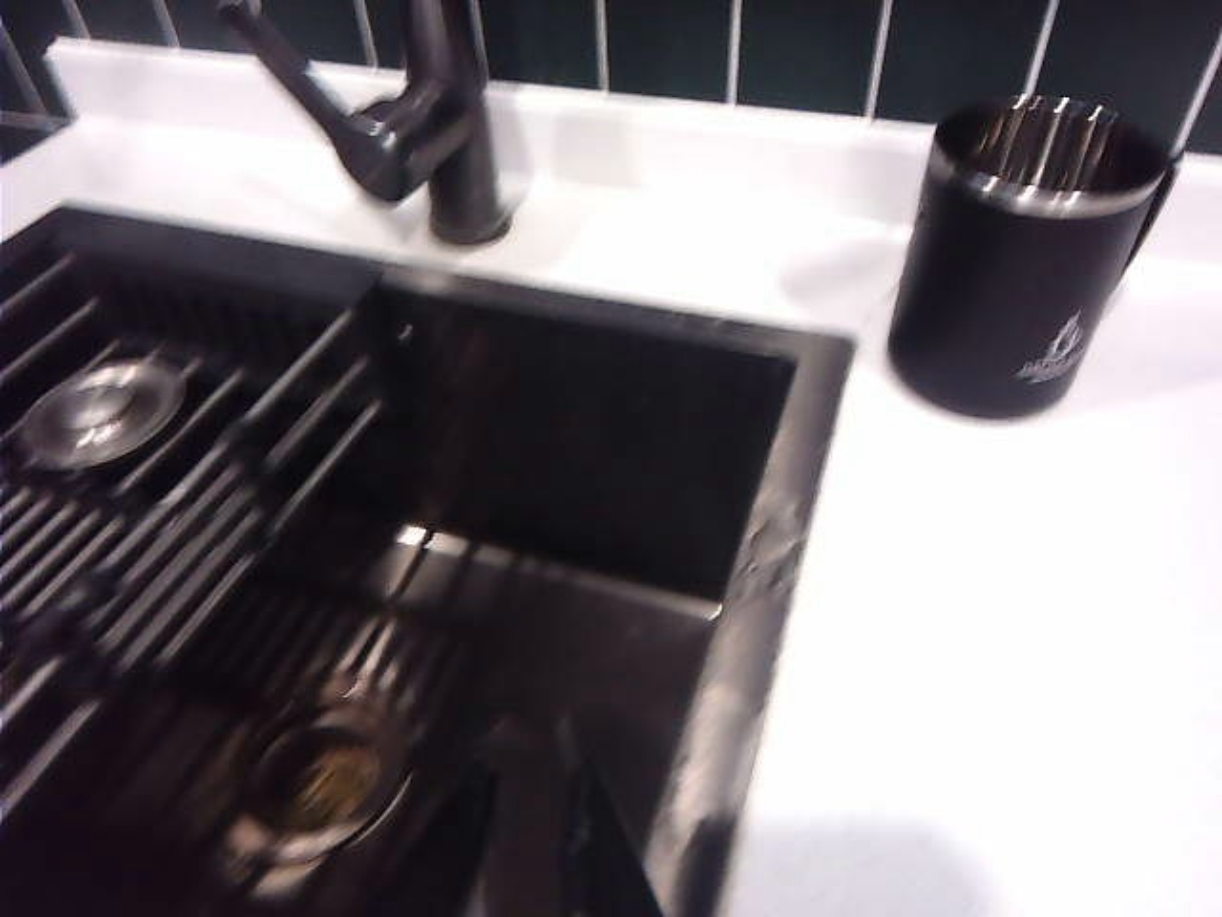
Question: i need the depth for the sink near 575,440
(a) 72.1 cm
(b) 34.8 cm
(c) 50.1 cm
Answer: (c)

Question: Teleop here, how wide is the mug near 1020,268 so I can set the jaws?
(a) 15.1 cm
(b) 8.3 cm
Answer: (b)

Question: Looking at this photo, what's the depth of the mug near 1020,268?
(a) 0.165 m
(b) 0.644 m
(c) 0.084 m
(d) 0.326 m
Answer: (d)

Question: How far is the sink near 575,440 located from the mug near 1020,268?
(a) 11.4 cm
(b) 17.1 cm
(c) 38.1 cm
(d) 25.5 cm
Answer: (d)

